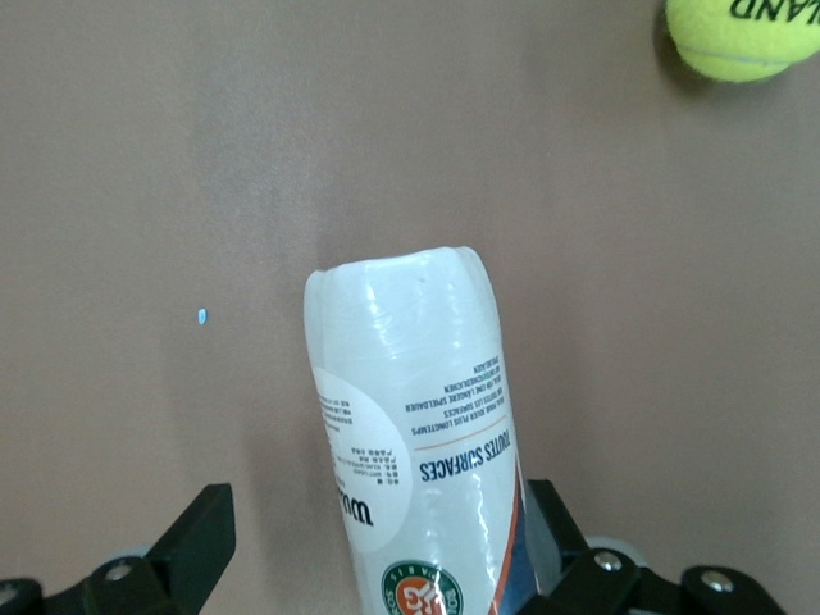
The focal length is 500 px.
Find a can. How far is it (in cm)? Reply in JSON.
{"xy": [411, 434], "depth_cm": 16.6}
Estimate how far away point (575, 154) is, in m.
0.23
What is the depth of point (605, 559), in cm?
10.4
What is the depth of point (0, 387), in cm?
21.7
